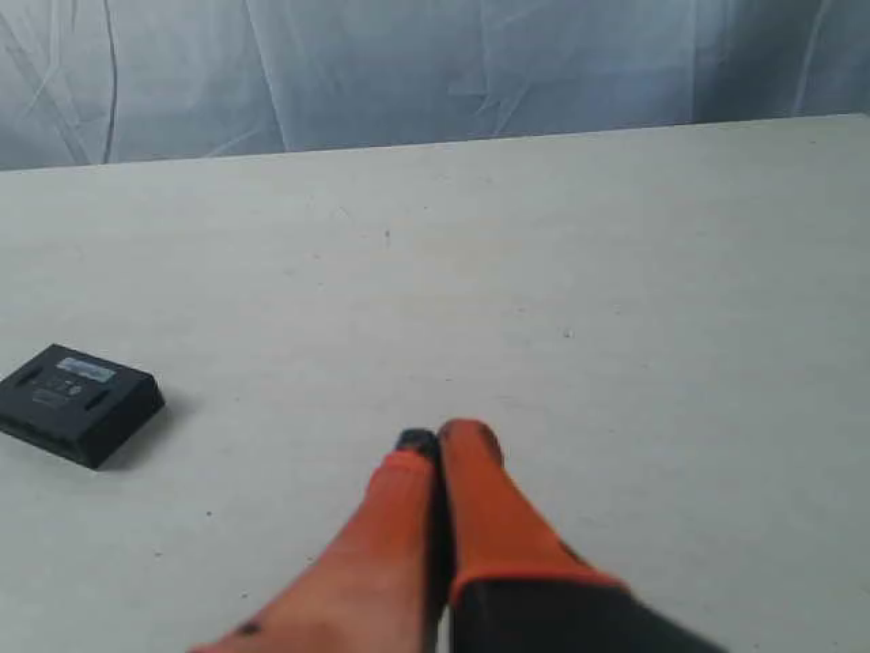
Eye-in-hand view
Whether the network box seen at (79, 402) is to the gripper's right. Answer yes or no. no
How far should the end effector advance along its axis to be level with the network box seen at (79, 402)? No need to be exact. Around 22 centimetres forward.
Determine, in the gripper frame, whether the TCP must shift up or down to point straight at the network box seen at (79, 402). The gripper should go down.
